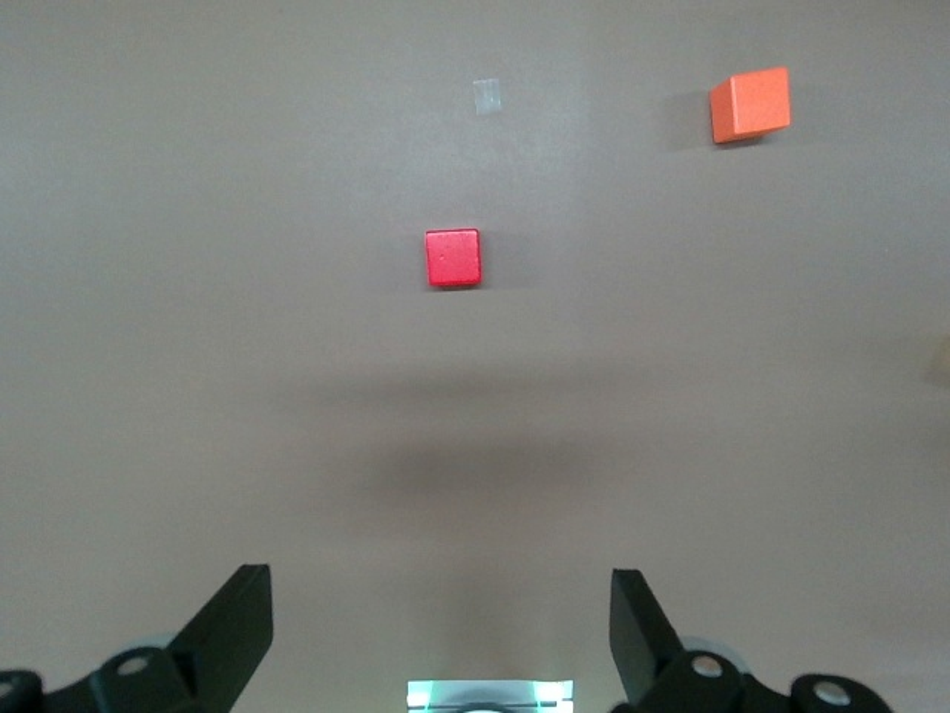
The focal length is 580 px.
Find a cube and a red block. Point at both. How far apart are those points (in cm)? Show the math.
Cube: pixel (750, 104), depth ~ 50.1 cm
Red block: pixel (453, 253), depth ~ 52.5 cm
Gap across the image ~ 29.1 cm
Depth gap = 52.5 - 50.1 = 2.4 cm
Distance = sqrt(gap across the image**2 + depth gap**2) = sqrt(29.1**2 + 2.4**2) = 29.2 cm
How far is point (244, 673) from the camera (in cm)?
13.2
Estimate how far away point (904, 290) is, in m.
0.58
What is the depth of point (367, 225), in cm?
56.2
